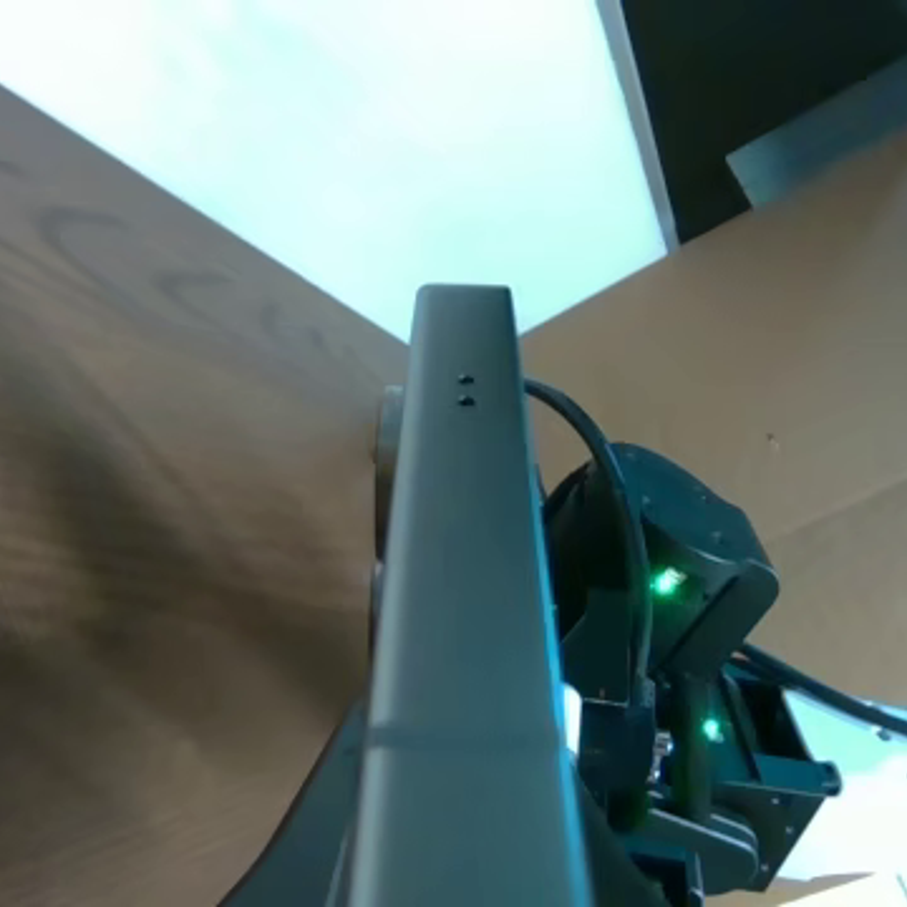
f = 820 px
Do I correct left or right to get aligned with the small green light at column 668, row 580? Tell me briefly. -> Hmm, right.
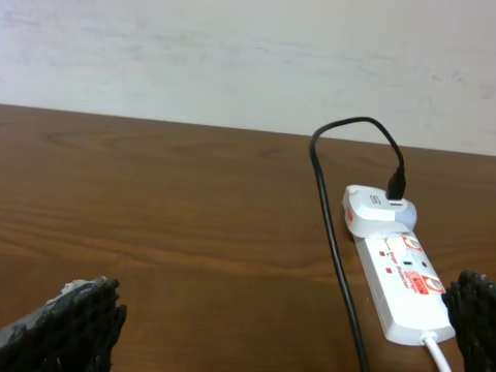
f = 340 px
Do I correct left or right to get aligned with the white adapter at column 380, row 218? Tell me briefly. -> Hmm, right.
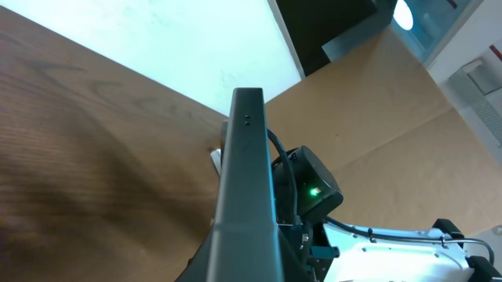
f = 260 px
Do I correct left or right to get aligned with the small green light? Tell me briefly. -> Hmm, right.
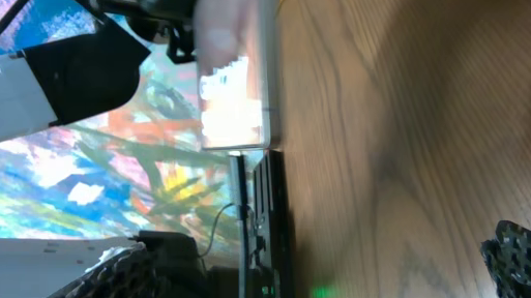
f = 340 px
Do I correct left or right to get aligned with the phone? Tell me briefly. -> Hmm, left.
